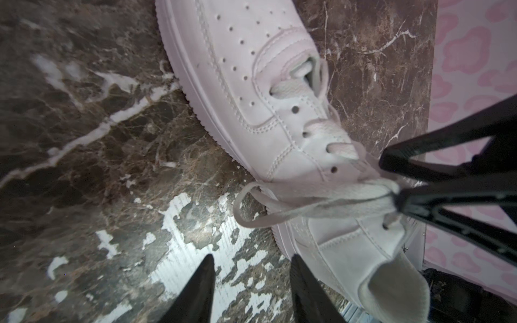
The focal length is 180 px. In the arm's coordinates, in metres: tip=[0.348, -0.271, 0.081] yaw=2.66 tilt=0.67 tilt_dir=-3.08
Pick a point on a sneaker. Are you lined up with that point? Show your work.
Sneaker: at (248, 64)
Going straight down, the gripper lands at: (202, 215)
Gap right in the image ≈ 0.006 m
Gap up in the image ≈ 0.096 m
Image right, in the arm's axes = (cos(yaw), sin(yaw)) = (cos(2.66), sin(2.66)) = (-0.886, 0.463)
Image up, in the arm's axes = (-sin(yaw), cos(yaw)) = (-0.463, -0.886)
Move = gap right × image right + gap up × image up = 0.006 × (-0.886, 0.463) + 0.096 × (-0.463, -0.886) = (-0.050, -0.082) m
New position = tip + move = (0.348, -0.271) + (-0.050, -0.082) = (0.298, -0.353) m
Distance to move = √((-0.050)² + (-0.082)²) = 0.096 m
Lined up (within 0.02 m)? 0.096 ≥ 0.02, so no
